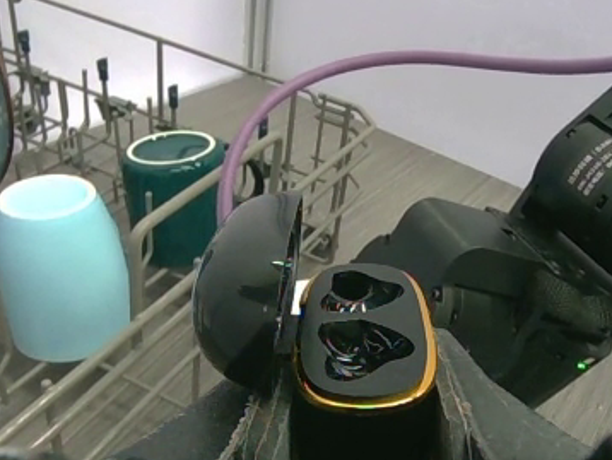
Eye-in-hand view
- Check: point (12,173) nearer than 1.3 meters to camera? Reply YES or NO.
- YES
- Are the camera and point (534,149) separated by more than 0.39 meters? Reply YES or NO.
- YES
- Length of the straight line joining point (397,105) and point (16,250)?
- 0.611 meters
